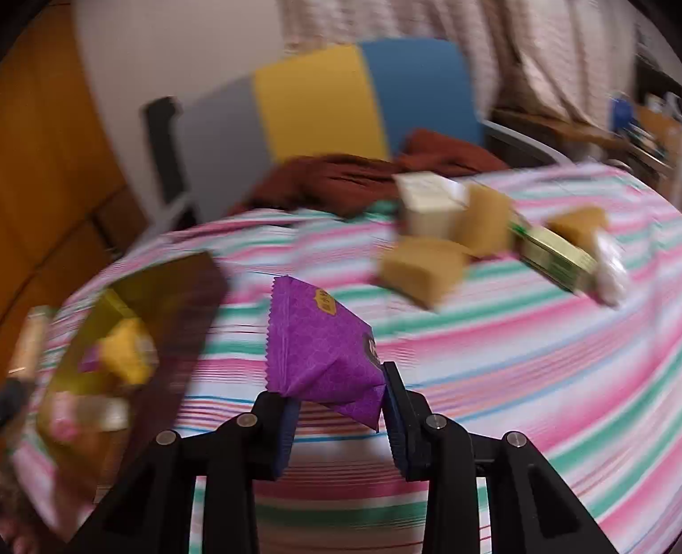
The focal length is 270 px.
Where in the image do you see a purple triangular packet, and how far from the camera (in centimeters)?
(319, 341), 8.8 centimeters

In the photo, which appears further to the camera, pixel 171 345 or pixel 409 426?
pixel 171 345

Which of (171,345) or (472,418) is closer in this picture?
(472,418)

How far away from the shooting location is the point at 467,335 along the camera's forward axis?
0.19 metres

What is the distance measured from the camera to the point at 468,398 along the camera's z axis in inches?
5.83

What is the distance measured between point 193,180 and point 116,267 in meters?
0.51

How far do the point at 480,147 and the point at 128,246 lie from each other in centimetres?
145.5

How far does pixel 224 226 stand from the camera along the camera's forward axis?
1.393 feet

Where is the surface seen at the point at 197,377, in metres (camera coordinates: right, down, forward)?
(-0.127, 0.087, 0.206)

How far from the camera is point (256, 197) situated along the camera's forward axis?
45.2 cm

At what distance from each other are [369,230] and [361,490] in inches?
10.67

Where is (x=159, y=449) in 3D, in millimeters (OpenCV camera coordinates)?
(-50, 46, 52)

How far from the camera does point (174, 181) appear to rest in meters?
0.96

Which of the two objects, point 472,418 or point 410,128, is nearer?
point 472,418

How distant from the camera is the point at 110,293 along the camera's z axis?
332mm

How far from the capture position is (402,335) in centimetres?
20.0

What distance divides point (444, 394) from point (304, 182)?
329mm

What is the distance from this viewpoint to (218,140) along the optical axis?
0.83 m
